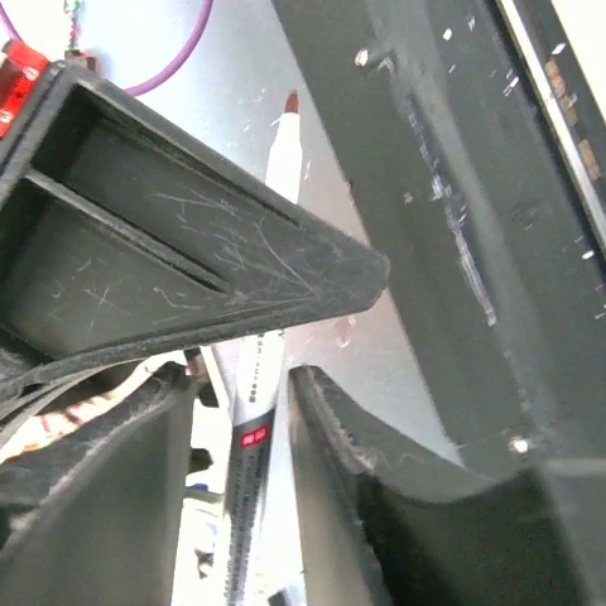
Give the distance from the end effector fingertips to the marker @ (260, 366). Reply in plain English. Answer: The marker @ (260, 366) sits 2.1 centimeters from the gripper's fingertips.
